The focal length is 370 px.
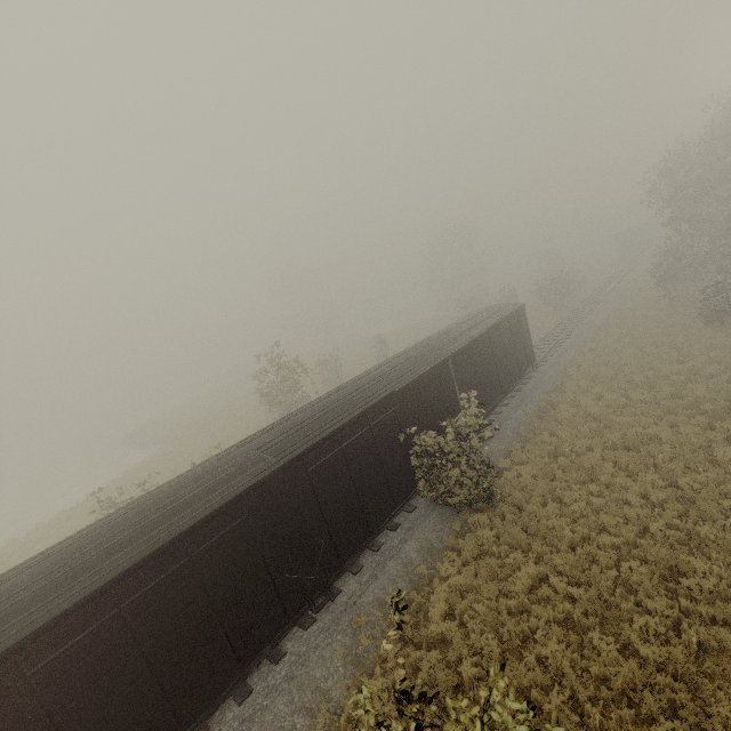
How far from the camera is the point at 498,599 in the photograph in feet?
32.9

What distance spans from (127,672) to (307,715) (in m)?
4.11

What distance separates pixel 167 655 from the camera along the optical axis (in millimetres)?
7125

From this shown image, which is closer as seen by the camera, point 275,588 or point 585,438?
point 275,588

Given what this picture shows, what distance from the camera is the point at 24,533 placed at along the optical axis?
2536 cm

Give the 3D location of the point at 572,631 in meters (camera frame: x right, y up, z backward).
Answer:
(4.90, -6.27, -8.63)

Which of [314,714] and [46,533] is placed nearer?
[314,714]

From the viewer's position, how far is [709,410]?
14.9 metres

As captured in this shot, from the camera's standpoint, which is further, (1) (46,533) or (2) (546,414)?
(1) (46,533)

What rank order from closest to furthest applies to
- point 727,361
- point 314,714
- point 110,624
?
point 110,624, point 314,714, point 727,361

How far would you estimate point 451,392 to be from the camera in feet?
49.6

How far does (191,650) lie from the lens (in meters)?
7.44

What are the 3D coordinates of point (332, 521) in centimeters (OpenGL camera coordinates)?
(-91, -438, -1026)

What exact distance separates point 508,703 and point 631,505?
35.4ft

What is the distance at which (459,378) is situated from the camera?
15.6 m

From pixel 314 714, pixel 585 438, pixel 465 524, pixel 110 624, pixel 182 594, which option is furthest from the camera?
pixel 585 438

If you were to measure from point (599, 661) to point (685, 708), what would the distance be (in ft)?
4.72

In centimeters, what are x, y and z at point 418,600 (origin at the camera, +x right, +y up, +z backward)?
(151, -666, -1038)

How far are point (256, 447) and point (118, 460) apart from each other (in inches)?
1372

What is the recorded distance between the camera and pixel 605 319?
31594 mm
